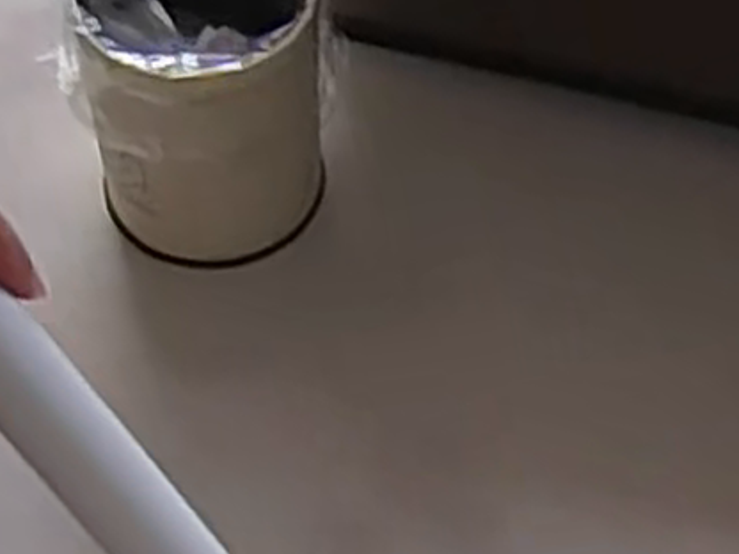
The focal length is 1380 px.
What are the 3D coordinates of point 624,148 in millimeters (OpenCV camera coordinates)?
(291, -147, 1605)

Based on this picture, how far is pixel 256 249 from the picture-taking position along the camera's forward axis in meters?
1.506

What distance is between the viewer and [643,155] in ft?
5.258

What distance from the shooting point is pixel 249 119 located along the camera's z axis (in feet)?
4.325

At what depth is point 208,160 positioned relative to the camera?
4.362 feet

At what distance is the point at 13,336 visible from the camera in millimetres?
424

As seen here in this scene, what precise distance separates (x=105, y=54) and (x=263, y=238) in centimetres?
31.2

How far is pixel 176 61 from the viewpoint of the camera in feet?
4.149

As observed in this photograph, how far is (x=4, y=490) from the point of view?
59.94 inches

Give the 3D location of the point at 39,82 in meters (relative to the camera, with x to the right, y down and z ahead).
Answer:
(-0.373, -0.219, 1.556)

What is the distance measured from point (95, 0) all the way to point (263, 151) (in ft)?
0.714

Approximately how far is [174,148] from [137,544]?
34.81 inches

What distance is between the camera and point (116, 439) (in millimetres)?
443

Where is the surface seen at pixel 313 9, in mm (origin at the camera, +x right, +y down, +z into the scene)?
(-52, -243, 1267)

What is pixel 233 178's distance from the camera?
1.374 meters
